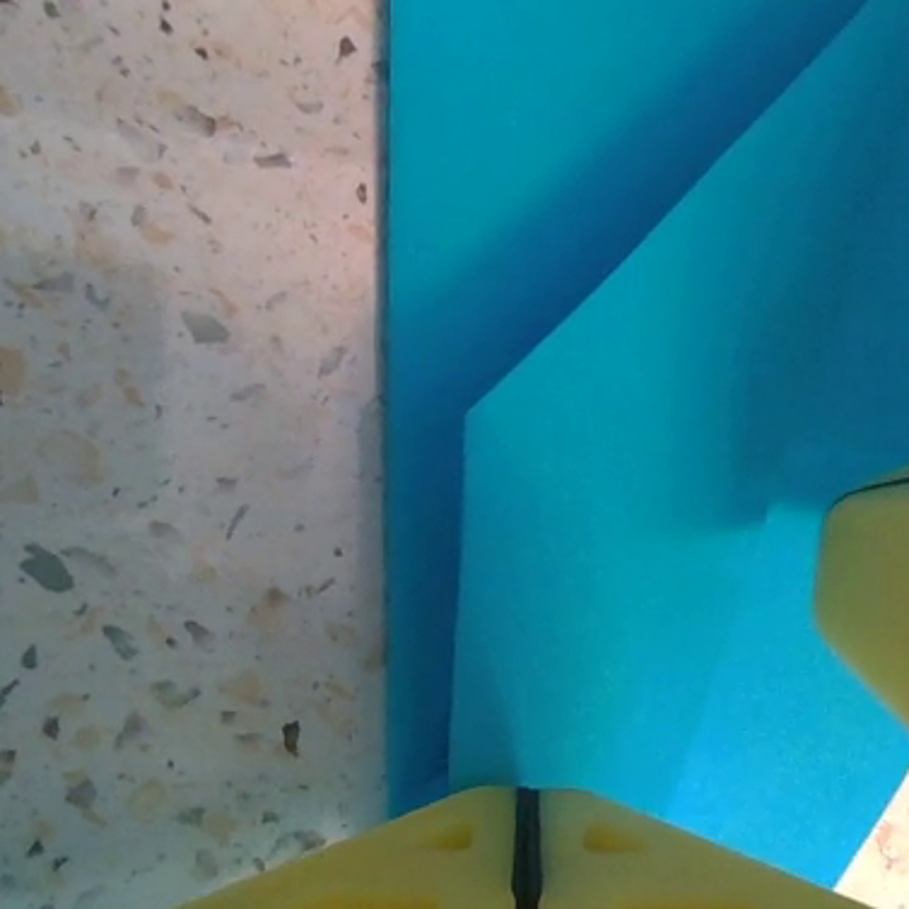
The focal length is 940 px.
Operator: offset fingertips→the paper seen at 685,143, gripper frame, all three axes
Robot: The fingertips will meet the paper seen at 685,143 after a gripper-frame move of 2 cm to the right, 6 cm up and 5 cm forward.
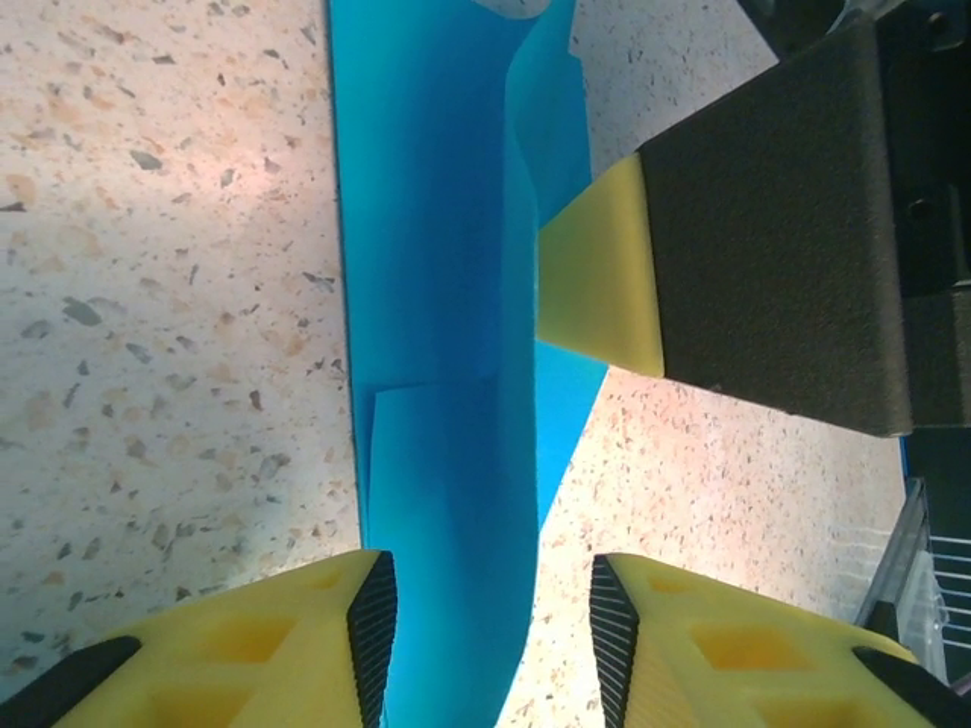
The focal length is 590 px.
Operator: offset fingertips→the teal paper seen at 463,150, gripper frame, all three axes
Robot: The fingertips will meet the teal paper seen at 463,150 after a gripper-frame move of 1 cm to the left, 5 cm up and 9 cm forward.
